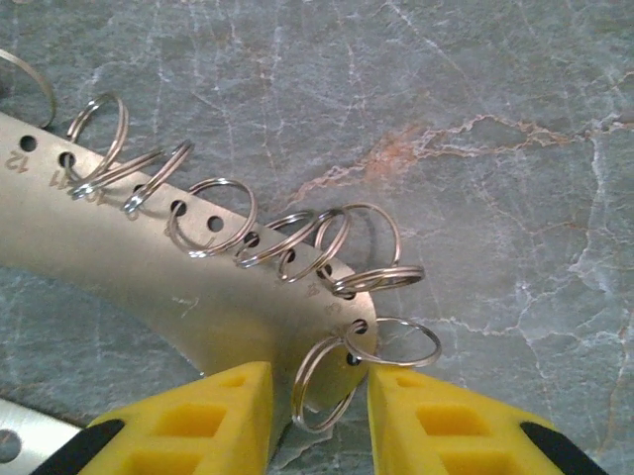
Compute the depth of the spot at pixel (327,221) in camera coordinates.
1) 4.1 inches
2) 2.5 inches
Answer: 1
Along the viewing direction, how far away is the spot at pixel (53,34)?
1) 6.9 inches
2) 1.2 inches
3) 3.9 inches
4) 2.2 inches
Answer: 3
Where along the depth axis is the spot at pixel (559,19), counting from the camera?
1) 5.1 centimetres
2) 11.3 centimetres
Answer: 2
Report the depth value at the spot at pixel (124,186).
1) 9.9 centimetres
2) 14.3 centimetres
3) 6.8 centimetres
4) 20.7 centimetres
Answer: 1
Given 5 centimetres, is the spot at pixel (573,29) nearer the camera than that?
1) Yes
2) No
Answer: 2
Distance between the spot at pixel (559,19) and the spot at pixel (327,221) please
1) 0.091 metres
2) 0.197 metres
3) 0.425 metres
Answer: 1
